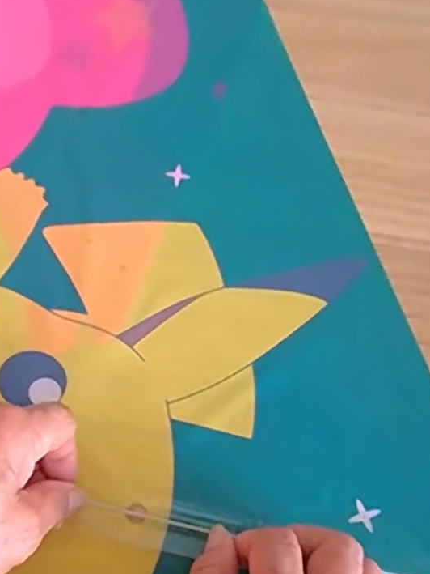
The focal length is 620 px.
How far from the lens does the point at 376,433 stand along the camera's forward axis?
0.33 metres

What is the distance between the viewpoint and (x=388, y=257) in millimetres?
374

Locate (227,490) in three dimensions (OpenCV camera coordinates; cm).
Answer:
(0.6, 10.7, 31.4)

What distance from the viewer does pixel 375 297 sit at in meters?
0.36

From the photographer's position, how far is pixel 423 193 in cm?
39.4

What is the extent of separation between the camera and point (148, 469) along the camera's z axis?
1.028 feet

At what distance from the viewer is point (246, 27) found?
0.42 m

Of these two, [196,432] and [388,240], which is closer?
[196,432]

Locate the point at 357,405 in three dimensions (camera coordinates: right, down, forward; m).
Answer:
(0.077, 0.066, 0.339)

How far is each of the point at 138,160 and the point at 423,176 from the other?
17.1 centimetres

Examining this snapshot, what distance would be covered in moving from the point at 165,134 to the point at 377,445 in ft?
0.72

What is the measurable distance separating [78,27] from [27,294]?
0.18 meters

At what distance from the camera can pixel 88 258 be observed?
0.36 metres

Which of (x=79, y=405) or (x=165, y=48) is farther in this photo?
(x=165, y=48)

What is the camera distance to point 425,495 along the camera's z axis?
324 mm

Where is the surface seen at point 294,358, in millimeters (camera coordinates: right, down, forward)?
(44, 41, 346)

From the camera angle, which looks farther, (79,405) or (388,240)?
(388,240)

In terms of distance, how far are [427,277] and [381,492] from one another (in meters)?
0.13

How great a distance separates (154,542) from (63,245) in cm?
17.2

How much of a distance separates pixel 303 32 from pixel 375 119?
74 mm

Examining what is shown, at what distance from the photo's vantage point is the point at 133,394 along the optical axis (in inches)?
12.95
